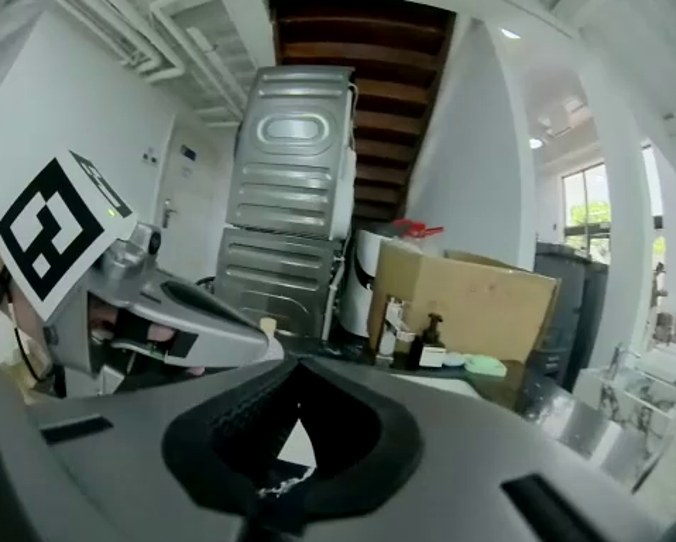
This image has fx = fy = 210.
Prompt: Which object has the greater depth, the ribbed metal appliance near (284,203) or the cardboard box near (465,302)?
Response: I'd go with the ribbed metal appliance.

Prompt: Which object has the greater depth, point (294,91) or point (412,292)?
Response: I'd go with point (294,91).

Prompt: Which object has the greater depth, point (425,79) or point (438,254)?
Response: I'd go with point (425,79).

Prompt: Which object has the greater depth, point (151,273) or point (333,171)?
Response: I'd go with point (333,171).

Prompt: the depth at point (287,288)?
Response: Around 86.5 centimetres.

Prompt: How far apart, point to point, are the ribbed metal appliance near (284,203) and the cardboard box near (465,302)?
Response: About 72.9 centimetres, straight-line.

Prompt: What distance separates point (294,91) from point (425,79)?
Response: Roughly 124.0 centimetres in a straight line.

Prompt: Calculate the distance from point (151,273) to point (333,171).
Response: 82.0 centimetres

